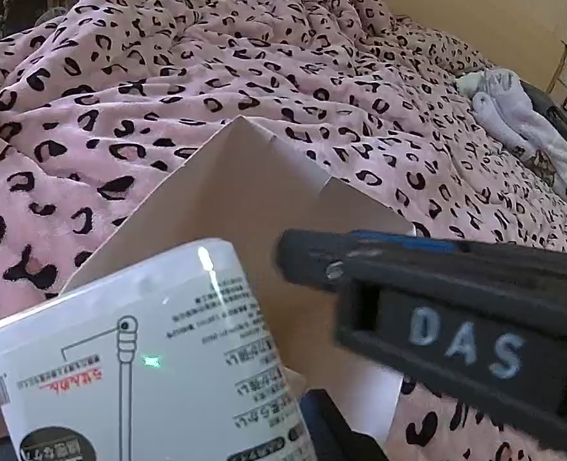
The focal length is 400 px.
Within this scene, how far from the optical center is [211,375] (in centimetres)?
6.6

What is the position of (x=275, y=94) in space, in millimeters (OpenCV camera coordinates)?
(-4, -218, 615)

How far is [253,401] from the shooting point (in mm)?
67

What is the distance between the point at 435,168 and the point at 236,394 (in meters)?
0.59

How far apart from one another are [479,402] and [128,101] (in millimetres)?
486

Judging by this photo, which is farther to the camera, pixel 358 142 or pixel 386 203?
pixel 358 142

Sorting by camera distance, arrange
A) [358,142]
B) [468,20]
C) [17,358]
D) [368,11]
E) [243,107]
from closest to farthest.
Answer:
1. [17,358]
2. [243,107]
3. [358,142]
4. [368,11]
5. [468,20]

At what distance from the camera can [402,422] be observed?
1.025 ft

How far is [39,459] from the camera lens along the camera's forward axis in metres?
0.06

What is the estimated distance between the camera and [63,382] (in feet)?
0.20

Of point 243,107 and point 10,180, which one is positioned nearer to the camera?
point 10,180

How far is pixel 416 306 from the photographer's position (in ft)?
0.20

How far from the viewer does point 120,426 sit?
6.0cm

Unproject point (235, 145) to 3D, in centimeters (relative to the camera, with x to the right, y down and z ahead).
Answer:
(-2.0, -3.8, 17.2)

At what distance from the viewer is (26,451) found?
5.5 cm

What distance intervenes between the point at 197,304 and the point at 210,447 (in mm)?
26

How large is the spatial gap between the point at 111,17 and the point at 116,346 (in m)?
0.64

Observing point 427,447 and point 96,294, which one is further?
point 427,447

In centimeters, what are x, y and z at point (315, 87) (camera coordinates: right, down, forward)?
(6.7, -25.4, 68.1)

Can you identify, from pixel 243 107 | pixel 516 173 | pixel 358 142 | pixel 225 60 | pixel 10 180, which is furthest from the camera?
pixel 516 173

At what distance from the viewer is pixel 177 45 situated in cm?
63.9

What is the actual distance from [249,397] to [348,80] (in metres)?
0.72

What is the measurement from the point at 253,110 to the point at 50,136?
10.57 inches
